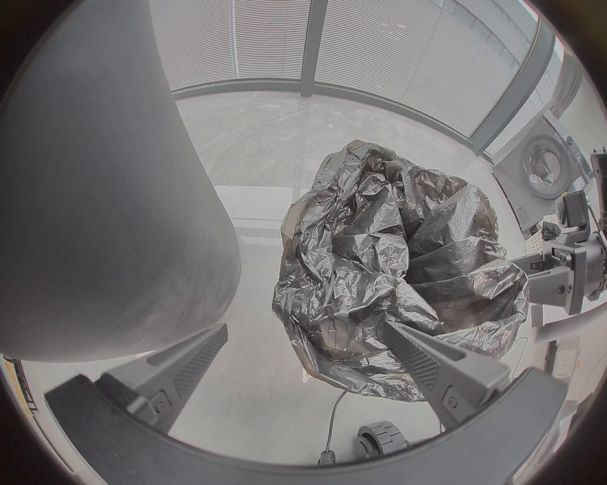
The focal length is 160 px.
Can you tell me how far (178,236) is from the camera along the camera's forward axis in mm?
112

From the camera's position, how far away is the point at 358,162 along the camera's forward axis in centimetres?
14.4

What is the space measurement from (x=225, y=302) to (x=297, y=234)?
0.803 ft

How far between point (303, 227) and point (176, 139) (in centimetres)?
12.5

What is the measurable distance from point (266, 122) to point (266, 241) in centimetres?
54.9

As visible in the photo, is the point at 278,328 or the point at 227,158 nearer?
the point at 278,328

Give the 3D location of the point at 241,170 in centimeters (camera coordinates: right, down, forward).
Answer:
(-19.6, -22.9, 46.9)

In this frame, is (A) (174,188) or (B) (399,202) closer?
(A) (174,188)

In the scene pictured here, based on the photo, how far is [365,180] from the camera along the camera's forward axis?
158 mm

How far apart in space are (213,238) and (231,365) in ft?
0.943

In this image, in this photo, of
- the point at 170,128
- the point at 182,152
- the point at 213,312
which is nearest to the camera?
the point at 170,128

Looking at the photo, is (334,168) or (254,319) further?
(254,319)

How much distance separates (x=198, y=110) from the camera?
0.608 metres

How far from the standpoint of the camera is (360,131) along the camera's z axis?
0.627 metres

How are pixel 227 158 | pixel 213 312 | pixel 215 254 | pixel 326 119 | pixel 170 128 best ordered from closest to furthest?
1. pixel 170 128
2. pixel 215 254
3. pixel 213 312
4. pixel 227 158
5. pixel 326 119

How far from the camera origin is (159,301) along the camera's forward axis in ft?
0.348

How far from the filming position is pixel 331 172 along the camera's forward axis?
0.461ft

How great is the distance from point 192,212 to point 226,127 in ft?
2.166

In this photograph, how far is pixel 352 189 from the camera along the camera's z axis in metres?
0.140

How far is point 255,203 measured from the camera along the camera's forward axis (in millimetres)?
426

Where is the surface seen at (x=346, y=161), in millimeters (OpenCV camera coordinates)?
(41, -79, 145)

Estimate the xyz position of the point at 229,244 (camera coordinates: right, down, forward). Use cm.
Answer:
(-12.1, 0.3, 25.5)

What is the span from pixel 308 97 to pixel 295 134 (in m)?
0.437
